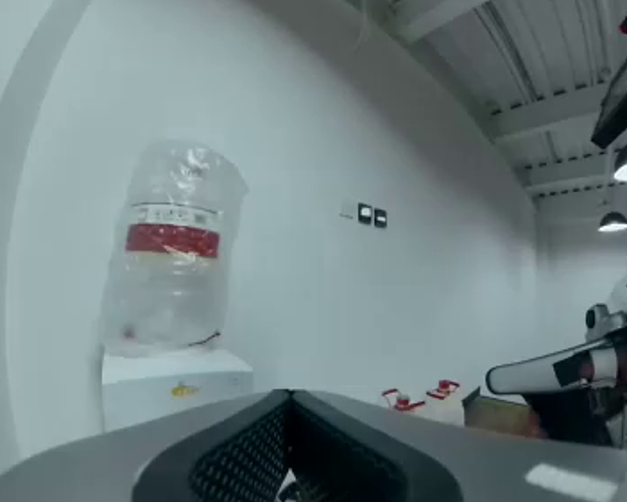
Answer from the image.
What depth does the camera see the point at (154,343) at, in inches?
about 18.9 inches
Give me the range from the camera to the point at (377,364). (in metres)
about 1.262 metres
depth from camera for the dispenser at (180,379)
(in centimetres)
about 42.1 centimetres
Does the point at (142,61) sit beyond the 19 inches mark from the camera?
yes
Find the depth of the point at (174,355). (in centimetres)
about 47.8 centimetres
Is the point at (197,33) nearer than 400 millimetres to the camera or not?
no
